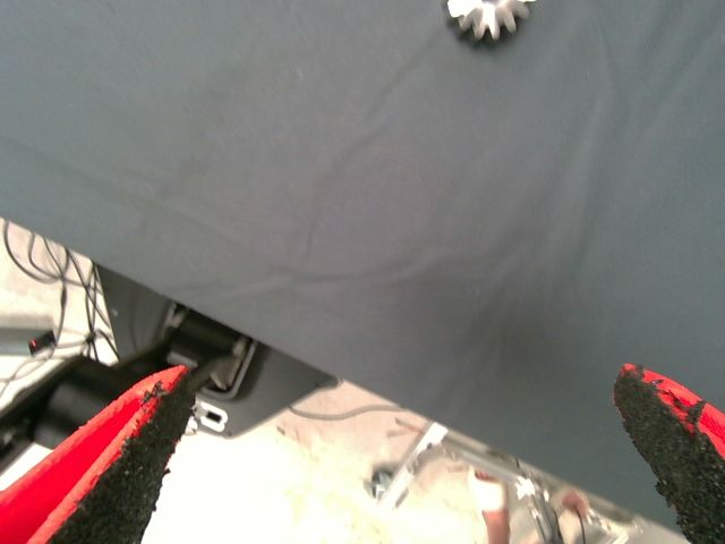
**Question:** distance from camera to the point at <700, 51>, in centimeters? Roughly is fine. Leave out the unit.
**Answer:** 27

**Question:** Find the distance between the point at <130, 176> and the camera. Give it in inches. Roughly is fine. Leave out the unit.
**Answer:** 12

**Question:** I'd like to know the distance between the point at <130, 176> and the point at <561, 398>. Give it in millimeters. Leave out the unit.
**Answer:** 371

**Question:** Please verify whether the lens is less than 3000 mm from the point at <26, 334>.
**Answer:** Yes.

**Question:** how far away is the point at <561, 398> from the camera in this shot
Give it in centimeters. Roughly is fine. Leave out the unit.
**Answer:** 35

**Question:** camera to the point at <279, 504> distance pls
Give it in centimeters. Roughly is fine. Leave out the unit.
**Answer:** 139

